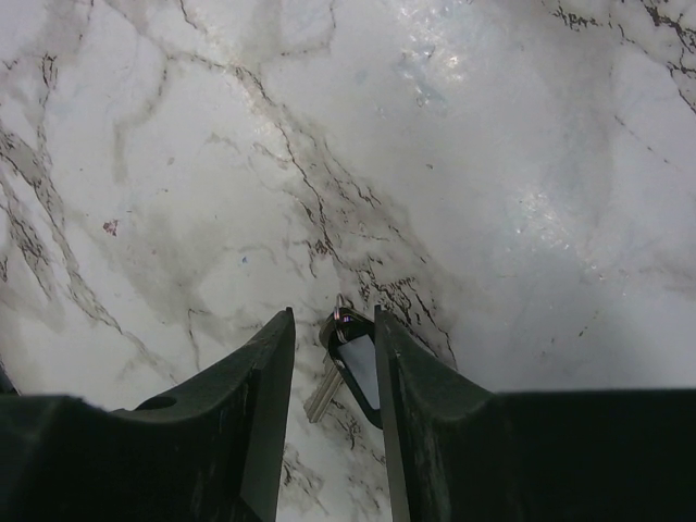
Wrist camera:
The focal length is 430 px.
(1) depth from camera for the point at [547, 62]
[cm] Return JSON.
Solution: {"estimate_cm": 13}
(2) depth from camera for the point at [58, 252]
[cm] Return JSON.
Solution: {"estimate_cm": 19}
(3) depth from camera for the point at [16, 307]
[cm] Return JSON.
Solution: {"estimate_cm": 21}
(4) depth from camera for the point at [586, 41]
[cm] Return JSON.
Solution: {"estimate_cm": 13}
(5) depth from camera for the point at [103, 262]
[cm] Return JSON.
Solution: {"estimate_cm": 19}
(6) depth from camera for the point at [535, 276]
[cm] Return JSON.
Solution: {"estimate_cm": 14}
